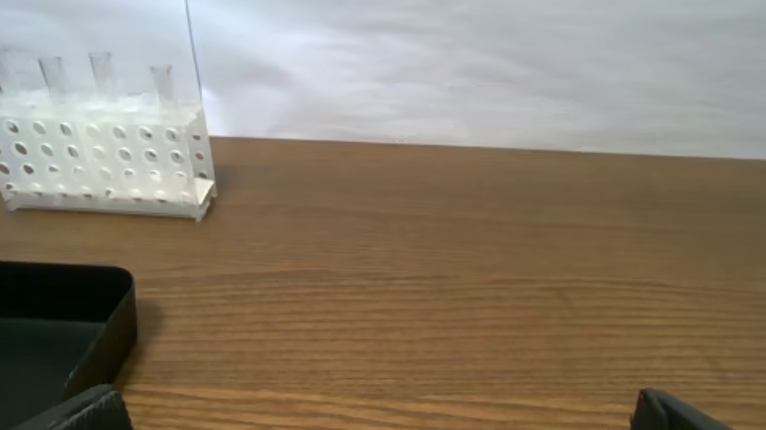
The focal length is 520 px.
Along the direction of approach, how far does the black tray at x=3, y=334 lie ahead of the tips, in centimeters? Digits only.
16.2
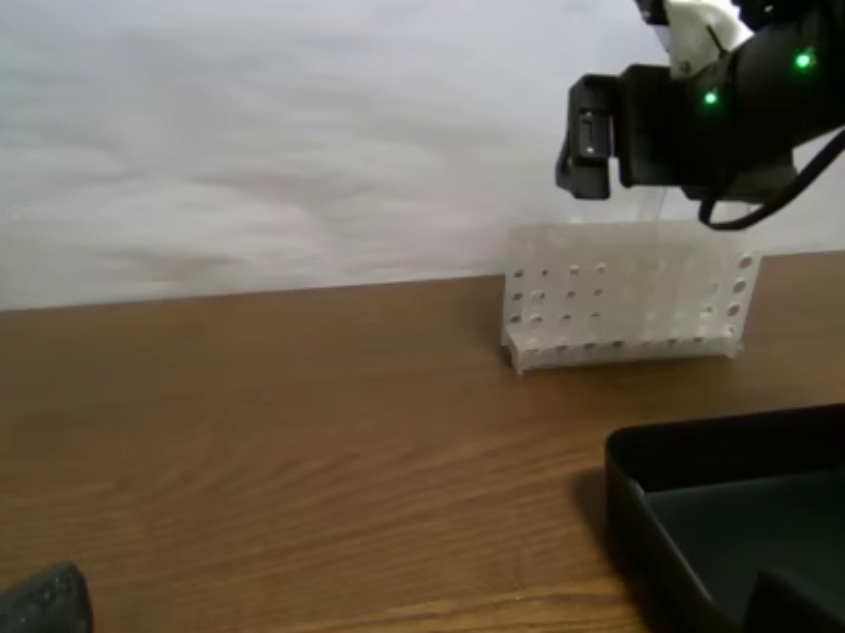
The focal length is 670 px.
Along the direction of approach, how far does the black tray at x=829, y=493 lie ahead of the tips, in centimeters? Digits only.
24.0
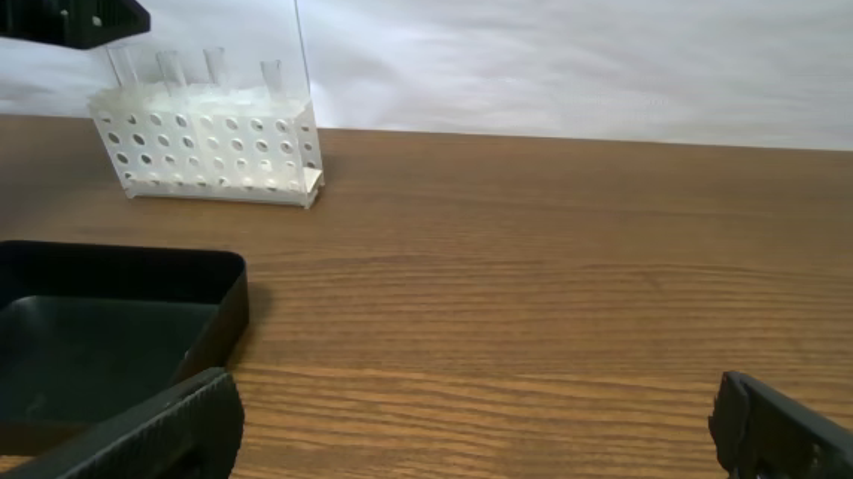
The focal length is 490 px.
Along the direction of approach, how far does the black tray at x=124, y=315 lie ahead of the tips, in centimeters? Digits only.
16.4
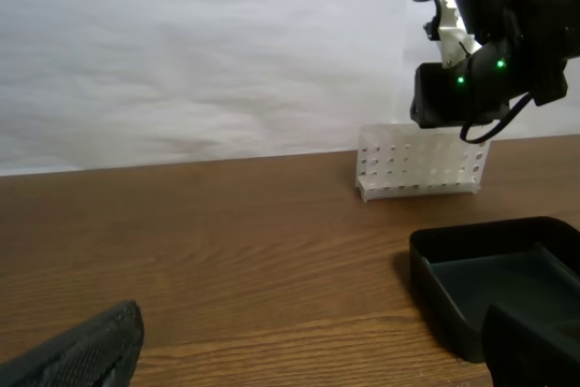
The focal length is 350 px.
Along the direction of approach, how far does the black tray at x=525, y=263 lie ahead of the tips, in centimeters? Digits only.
24.0
